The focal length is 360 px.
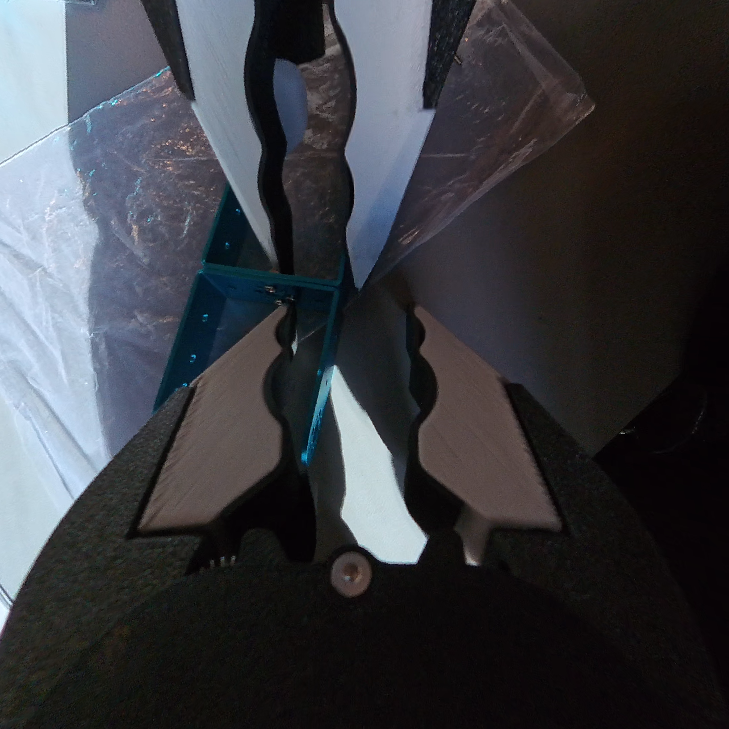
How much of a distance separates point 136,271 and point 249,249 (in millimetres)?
54

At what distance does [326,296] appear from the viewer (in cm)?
13.7

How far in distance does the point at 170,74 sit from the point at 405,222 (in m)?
0.158

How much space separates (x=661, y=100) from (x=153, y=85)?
0.266m

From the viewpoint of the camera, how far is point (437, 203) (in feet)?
0.546

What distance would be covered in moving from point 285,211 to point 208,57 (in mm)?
48

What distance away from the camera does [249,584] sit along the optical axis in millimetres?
52

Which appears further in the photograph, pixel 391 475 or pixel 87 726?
pixel 391 475

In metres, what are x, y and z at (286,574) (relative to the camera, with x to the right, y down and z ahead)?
(-0.011, 0.030, 0.053)

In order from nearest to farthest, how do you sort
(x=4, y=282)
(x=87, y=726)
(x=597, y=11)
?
(x=87, y=726)
(x=4, y=282)
(x=597, y=11)

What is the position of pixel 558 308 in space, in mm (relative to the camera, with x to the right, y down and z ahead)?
(83, -25, 155)

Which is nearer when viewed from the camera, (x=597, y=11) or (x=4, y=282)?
(x=4, y=282)

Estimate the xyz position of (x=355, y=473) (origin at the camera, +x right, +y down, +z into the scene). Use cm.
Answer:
(-0.3, 4.2, 14.3)

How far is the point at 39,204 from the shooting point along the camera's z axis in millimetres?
172

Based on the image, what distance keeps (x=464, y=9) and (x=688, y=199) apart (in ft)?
0.494

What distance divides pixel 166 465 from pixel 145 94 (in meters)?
0.217

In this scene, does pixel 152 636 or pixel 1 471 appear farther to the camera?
pixel 1 471

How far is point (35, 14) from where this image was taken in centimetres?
19.9

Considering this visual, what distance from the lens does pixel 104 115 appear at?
182 mm

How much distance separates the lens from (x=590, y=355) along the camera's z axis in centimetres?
15.0

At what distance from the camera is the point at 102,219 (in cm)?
16.9

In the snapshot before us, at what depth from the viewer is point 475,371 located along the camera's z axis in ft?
0.323

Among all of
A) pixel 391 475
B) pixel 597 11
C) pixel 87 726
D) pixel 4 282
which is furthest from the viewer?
pixel 597 11
